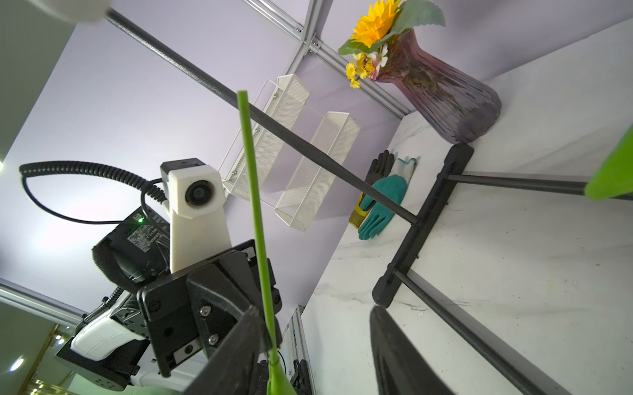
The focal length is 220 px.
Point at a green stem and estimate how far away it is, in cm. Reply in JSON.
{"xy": [242, 96], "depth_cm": 10.4}
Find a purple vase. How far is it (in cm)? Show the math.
Location: (458, 103)
Opposite edges: (387, 54), (488, 128)
Size in pixels = sqrt((488 - 387)^2 + (128 - 54)^2) = 125 px
True size ≈ 21.6 cm
Depth = focal length * true size / size in pixels = 220 * 21.6 / 125 = 38.0 cm
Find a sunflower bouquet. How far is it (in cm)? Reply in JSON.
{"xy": [392, 18], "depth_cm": 30.5}
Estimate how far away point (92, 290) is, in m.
0.646
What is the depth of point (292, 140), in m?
0.341
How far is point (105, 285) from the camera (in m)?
0.652
